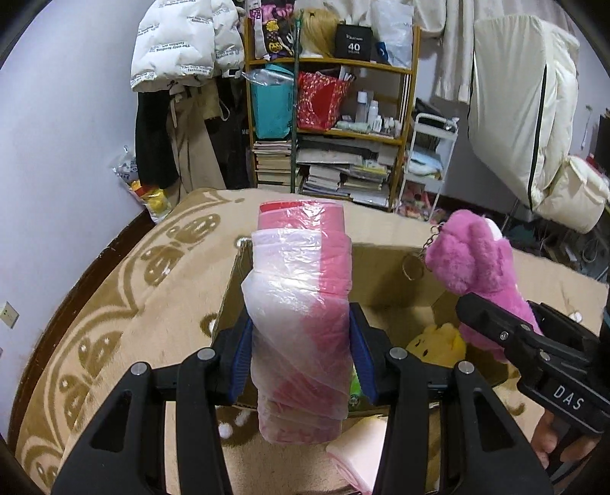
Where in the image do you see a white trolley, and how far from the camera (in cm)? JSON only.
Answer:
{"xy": [431, 152], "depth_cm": 95.9}

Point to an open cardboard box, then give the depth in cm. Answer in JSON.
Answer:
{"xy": [385, 266], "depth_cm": 22.9}

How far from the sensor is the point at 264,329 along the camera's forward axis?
3.84 inches

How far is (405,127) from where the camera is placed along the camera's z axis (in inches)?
32.27

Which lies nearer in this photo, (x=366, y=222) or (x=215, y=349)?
(x=215, y=349)

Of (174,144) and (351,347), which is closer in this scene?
(351,347)

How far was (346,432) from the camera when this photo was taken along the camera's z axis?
15.5 cm

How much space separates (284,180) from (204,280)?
2.672ft

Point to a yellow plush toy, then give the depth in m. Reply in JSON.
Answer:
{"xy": [438, 342], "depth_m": 0.179}

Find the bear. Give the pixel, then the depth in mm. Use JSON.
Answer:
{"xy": [476, 262], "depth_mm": 110}

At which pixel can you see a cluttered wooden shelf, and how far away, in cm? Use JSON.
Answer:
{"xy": [343, 126], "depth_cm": 91.1}

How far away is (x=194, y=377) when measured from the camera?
6.2 centimetres

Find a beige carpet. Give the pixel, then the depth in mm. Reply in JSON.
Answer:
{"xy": [126, 289], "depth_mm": 309}

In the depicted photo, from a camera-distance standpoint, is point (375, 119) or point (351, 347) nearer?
point (351, 347)

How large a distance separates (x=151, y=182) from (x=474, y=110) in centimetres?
144.8

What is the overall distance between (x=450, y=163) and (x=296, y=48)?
0.995 meters

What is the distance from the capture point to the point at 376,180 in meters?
1.031

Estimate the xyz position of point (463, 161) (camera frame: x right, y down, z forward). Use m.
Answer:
(0.911, -0.493, 1.032)

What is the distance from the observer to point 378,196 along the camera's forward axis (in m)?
1.072

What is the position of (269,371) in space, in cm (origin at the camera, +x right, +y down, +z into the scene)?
(-1.4, 5.5, 9.5)

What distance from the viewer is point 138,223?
103.7cm

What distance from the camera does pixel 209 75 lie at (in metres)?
0.589

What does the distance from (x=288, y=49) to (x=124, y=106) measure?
2.573 ft
